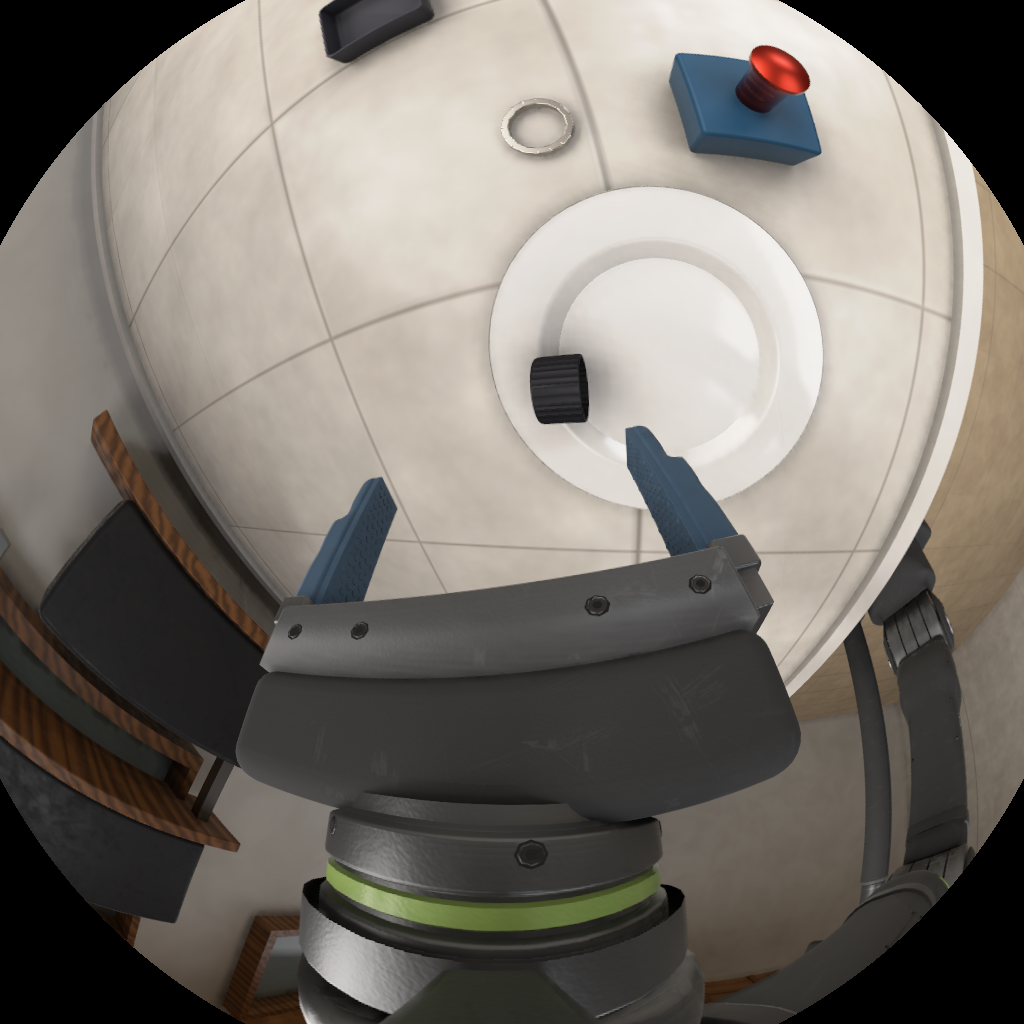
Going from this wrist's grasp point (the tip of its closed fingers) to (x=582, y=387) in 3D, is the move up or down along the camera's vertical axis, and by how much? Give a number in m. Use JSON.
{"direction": "up", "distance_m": 0.079}

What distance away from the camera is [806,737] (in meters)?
2.439

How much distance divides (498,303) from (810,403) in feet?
0.878

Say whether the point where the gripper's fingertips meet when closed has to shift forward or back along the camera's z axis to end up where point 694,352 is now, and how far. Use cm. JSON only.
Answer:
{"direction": "forward", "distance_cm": 7.6}

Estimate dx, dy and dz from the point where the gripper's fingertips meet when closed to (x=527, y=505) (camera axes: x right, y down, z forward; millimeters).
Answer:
(22, 12, 235)

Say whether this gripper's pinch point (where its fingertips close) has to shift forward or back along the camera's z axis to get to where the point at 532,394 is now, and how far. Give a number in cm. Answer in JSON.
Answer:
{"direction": "forward", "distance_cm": 7.3}

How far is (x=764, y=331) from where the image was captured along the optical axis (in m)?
0.192

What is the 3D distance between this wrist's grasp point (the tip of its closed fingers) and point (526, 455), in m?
0.198

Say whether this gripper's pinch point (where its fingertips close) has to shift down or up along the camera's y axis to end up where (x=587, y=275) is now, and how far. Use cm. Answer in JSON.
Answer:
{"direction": "up", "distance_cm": 15.7}

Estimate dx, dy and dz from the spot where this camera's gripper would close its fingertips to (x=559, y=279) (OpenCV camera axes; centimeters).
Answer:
(3.9, -15.2, 6.1)

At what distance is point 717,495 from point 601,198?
0.268 metres

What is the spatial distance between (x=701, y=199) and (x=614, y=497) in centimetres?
26.9

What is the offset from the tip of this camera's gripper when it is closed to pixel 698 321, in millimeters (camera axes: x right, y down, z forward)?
(147, -127, 59)

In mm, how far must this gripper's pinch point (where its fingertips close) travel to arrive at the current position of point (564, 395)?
97

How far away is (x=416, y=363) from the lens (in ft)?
1.015

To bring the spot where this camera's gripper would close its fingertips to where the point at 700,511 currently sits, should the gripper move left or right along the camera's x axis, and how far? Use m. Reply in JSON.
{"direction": "right", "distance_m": 0.059}

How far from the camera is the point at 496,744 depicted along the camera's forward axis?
44 mm

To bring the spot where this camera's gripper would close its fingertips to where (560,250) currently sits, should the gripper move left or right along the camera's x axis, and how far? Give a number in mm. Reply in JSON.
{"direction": "right", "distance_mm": 39}

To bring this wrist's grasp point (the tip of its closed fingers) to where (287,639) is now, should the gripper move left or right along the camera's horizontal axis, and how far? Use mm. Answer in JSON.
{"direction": "left", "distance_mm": 51}

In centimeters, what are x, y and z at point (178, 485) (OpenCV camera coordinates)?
(-96.0, -7.6, 67.3)
